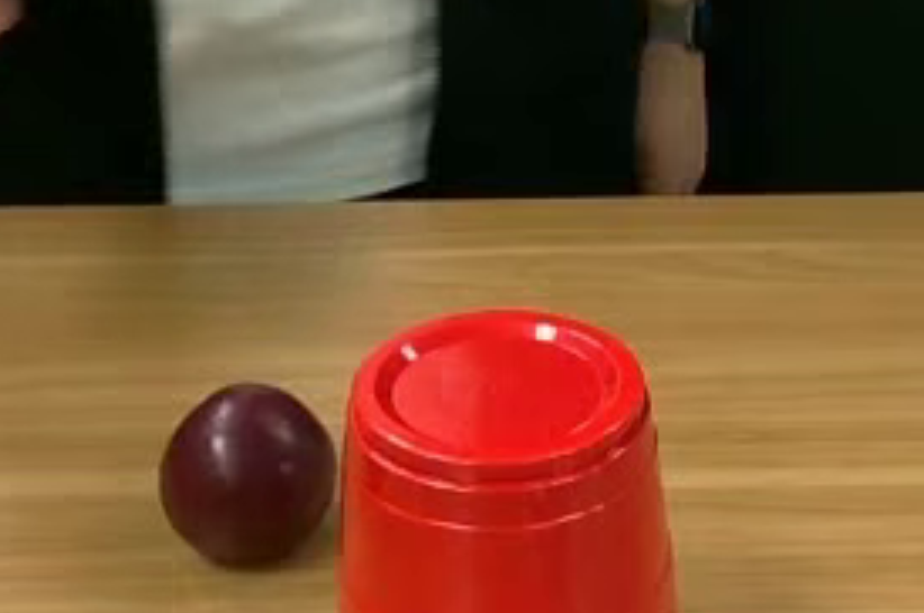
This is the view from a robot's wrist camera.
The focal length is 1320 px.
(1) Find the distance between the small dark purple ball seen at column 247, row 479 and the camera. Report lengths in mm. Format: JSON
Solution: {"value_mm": 374}
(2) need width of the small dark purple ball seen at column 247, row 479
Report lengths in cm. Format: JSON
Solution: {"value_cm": 5.2}
